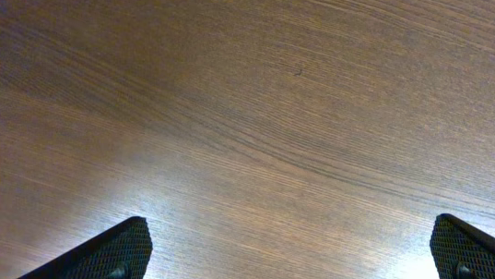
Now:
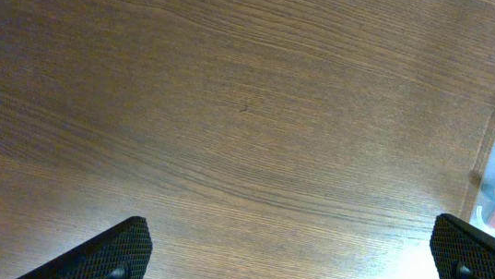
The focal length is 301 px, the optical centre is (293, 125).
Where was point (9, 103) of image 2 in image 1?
[78, 58]
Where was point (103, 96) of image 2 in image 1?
[161, 54]
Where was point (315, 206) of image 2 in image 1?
[365, 179]
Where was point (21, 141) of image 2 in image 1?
[88, 94]
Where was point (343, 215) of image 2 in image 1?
[393, 191]
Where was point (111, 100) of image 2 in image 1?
[168, 58]
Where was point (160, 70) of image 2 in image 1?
[216, 29]
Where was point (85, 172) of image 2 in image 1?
[142, 127]
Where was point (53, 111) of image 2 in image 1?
[115, 66]
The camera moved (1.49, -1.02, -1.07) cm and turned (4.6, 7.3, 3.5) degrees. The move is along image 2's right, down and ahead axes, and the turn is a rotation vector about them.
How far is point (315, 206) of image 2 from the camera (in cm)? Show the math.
In image 1: (365, 179)
Lens distortion: small
Corrected for the turn = (365, 179) rotated by (-4.6, -7.3, -3.5) degrees = (330, 199)
Disparity in x = 330 - 315 = 15 px
Pixels from centre = 330 - 293 = 37 px
Depth = (focal length * move right - pixels from centre * move ahead) / disparity = (301 * 1.49 - 37 * (-1.07)) / 15 = (448.49 - (-39.59)) / 15 = 488.08 / 15 = 32.5 cm
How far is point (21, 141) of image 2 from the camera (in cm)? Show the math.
In image 1: (88, 94)
Lens distortion: small
Corrected for the turn = (88, 94) rotated by (-4.6, -7.3, -3.5) degrees = (26, 131)
Disparity in y = 131 - 141 = -10 px
Pixels from centre = 131 - 125 = 6 px
Depth = (focal length * move down - pixels from centre * move ahead) / disparity = (301 * (-1.02) - 6 * (-1.07)) / (-10) = (-307.02 - (-6.42)) / (-10) = -300.6 / (-10) = 30.1 cm
